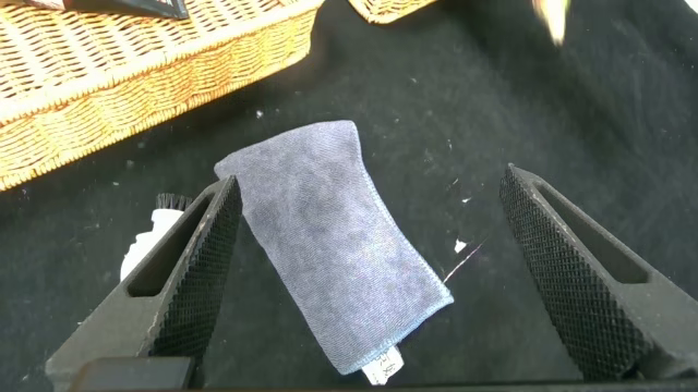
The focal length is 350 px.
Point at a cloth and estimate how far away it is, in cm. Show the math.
Pixel: (366, 289)
Endpoints: (277, 136), (400, 340)
Size in pixels = √((400 - 277)² + (340 - 136)²) = 238 px
Actual size ≈ 16.7 cm
Distance = focal length × actual size / size in pixels = 350 × 16.7 / 238 = 24.6 cm
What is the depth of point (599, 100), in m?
0.421
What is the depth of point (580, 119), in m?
0.402
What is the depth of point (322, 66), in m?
0.328
